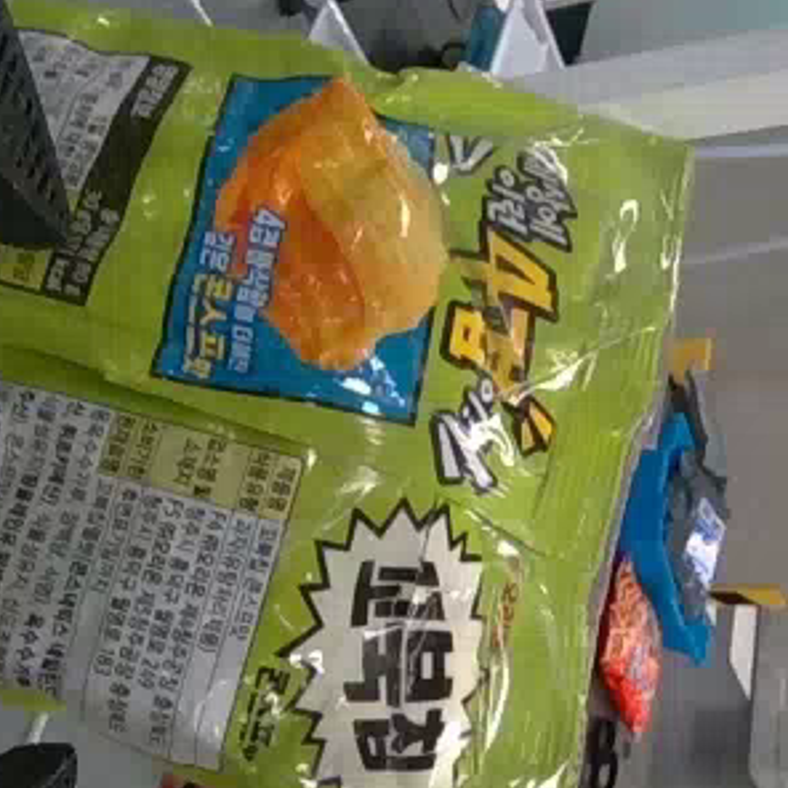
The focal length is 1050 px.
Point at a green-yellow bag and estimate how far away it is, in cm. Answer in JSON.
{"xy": [89, 477], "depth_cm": 18.4}
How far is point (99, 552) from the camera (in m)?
0.182
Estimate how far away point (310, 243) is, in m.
0.195
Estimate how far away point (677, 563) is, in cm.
140.3
